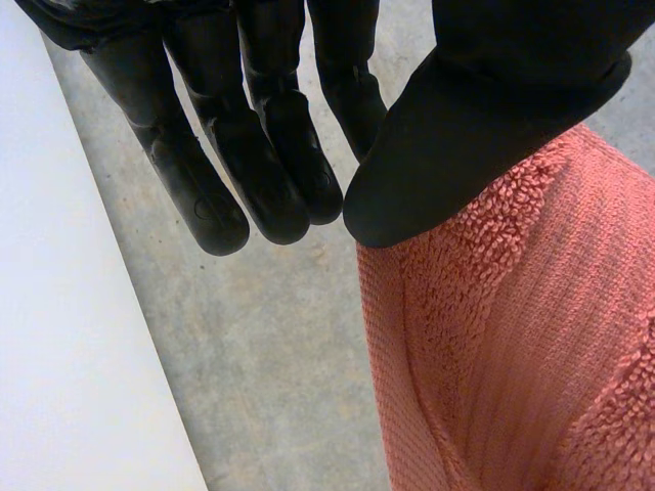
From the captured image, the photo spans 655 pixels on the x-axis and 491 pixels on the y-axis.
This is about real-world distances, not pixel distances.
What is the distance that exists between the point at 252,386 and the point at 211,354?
88 millimetres

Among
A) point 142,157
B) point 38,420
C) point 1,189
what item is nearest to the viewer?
point 38,420

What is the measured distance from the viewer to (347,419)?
0.666m

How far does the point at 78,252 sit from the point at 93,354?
6.32 inches

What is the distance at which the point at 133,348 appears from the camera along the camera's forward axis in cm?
61.7

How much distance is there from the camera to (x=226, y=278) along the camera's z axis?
2.300ft

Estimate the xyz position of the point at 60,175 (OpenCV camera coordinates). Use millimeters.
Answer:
(-419, -115, 623)

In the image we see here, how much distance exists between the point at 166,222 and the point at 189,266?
0.092 metres

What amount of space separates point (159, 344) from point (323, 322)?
284 mm

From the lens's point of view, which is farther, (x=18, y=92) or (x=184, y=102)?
(x=184, y=102)

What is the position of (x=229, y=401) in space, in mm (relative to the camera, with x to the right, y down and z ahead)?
(-165, 256, 671)

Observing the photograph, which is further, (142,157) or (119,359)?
(142,157)

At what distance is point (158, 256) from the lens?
0.707m

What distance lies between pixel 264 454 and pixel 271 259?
1.066 ft

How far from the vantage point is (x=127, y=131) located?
29.15 inches

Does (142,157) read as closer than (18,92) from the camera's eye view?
No

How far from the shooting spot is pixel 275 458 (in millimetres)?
657

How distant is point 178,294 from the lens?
69.8cm

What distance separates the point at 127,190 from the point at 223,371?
0.368 meters

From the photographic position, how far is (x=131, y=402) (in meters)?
0.553

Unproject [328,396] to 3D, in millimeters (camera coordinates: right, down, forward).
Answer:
(-1, 247, 672)

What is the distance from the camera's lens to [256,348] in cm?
68.4

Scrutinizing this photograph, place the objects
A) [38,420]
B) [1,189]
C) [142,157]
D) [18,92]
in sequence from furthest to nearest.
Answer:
[142,157], [18,92], [1,189], [38,420]
